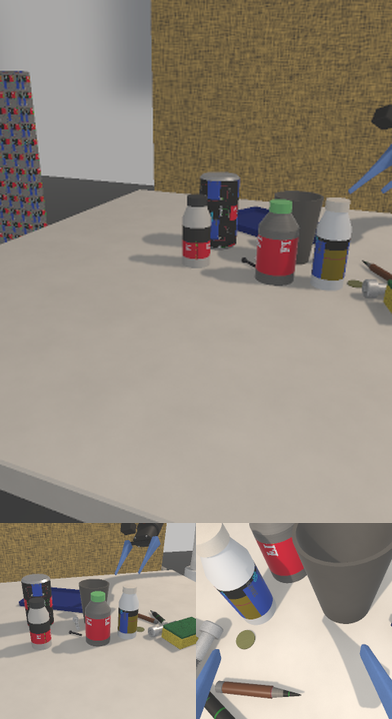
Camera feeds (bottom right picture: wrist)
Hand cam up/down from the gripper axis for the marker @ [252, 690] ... down
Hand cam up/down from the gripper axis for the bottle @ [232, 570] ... up
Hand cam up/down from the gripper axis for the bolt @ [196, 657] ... down
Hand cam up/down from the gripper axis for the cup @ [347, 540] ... up
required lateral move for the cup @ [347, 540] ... right
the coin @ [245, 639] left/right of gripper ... left
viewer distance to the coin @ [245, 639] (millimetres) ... 237
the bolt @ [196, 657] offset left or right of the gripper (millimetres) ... left: 96
